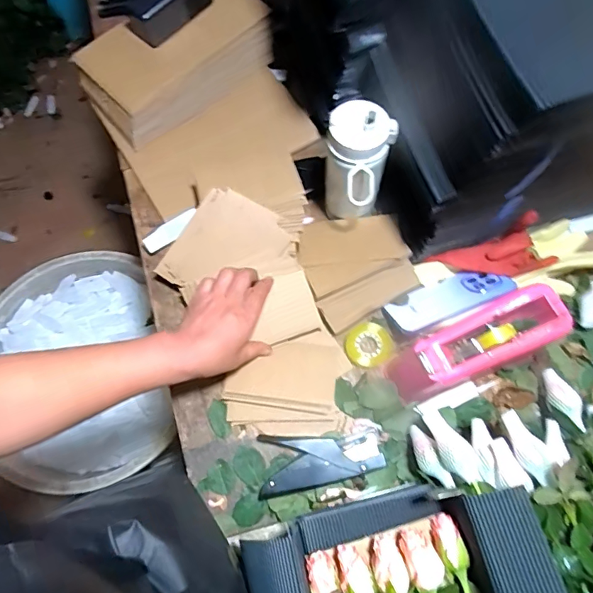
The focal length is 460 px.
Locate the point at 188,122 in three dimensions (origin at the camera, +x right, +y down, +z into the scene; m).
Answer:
(-0.169, -0.271, 0.711)

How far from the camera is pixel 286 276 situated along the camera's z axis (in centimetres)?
60.2

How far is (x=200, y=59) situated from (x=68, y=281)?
2.331 feet

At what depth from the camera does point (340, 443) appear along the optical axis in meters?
0.558

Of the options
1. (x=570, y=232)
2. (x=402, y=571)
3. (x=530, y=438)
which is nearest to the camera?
(x=402, y=571)

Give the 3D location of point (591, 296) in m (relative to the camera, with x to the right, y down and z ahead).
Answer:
(0.383, 0.000, 0.593)

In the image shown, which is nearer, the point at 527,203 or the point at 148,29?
the point at 527,203

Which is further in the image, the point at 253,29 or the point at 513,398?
the point at 253,29

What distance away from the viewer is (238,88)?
714 mm

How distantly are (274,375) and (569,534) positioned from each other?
35.7 cm

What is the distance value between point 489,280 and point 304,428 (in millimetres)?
309

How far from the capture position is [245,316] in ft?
1.734

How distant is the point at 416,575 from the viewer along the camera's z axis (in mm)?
386

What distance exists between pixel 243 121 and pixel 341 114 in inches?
9.55

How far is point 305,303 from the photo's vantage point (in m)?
0.601

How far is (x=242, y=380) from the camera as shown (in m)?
0.587

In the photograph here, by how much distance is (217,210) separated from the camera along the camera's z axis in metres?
0.609

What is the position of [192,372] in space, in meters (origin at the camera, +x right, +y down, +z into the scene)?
(-0.112, 0.081, 0.489)

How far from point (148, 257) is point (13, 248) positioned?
1270 mm

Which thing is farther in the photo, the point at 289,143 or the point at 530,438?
the point at 289,143

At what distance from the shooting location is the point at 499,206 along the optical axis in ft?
1.778

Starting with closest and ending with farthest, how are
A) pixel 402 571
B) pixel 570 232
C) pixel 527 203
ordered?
pixel 402 571, pixel 527 203, pixel 570 232

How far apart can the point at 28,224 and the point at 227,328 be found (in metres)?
1.470
